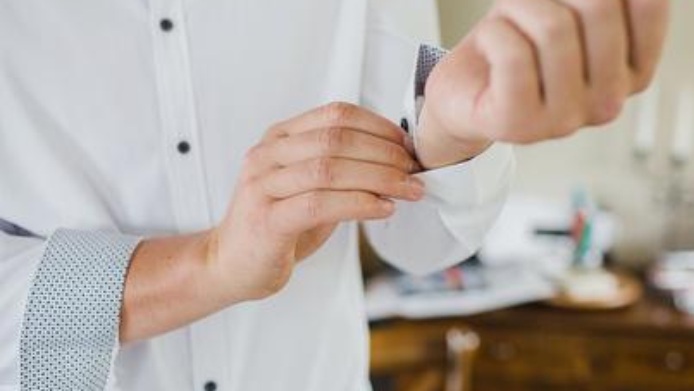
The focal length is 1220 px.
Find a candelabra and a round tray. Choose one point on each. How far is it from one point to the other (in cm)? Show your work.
Candelabra: pixel (679, 157), depth ≈ 281.4 cm
Round tray: pixel (600, 304), depth ≈ 264.8 cm
Gap across the image ≈ 38.0 cm
Depth gap = 281.4 − 264.8 = 16.6 cm
Straight-line distance = √(gap across the image² + depth gap²) = √(38.0² + 16.6²) = 41.5 cm
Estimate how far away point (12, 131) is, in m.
1.427
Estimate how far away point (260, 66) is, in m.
1.495
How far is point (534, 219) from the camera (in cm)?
286.3
